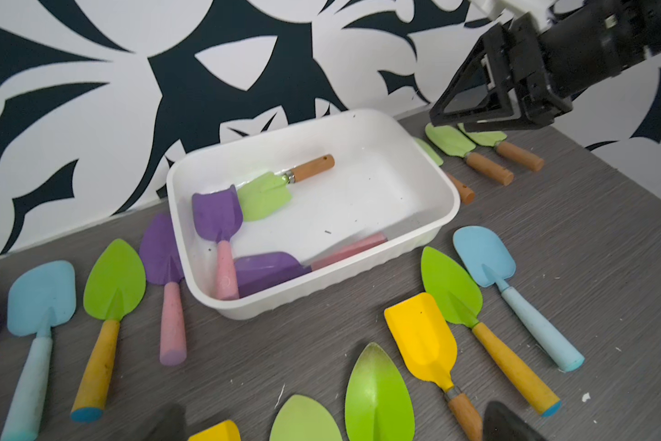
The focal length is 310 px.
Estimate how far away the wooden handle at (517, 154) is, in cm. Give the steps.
Real span ≈ 8.5 cm
Edge pixels: (496, 144), (542, 167)
Apparent span = √((542 - 496)² + (167 - 144)²) = 51 px
Distance = focal length · real span / apparent span = 310 · 8.5 / 51 = 51.7 cm
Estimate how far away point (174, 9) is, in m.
0.369
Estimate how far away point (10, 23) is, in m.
0.308
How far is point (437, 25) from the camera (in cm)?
58.1
